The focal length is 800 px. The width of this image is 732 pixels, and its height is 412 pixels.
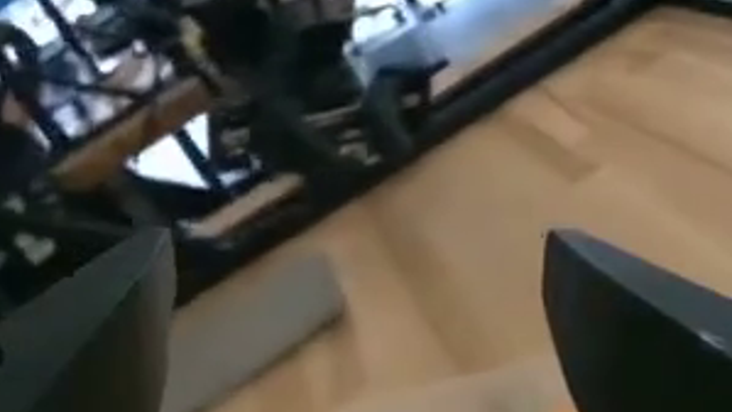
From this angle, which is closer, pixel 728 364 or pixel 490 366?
pixel 728 364

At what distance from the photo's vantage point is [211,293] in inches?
30.85

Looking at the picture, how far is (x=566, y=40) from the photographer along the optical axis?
80.5 centimetres

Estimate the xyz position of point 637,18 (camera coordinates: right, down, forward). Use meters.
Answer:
(0.269, -0.187, 0.803)

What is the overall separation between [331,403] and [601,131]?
1.005 ft

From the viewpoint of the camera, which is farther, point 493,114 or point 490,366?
point 493,114

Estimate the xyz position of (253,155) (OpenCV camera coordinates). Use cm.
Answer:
(-8.4, -3.8, 59.0)

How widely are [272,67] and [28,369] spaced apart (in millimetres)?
542

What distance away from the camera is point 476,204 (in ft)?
2.174

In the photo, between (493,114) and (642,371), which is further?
(493,114)

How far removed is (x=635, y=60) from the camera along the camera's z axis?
2.397 ft

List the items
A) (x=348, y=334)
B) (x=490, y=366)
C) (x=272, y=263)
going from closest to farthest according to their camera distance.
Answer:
(x=490, y=366) → (x=348, y=334) → (x=272, y=263)

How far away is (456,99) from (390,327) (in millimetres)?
319

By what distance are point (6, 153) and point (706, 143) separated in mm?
1768

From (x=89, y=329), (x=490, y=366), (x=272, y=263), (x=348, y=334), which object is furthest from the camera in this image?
(x=272, y=263)

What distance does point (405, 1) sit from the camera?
4.319m

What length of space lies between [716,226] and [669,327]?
1.472 ft

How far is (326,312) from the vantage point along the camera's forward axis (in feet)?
2.087

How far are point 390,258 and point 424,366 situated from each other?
149 millimetres

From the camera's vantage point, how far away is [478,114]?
803 mm

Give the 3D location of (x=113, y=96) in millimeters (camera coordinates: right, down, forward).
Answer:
(-627, -270, 1931)

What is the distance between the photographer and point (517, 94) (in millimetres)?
801

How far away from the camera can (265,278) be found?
0.752 m
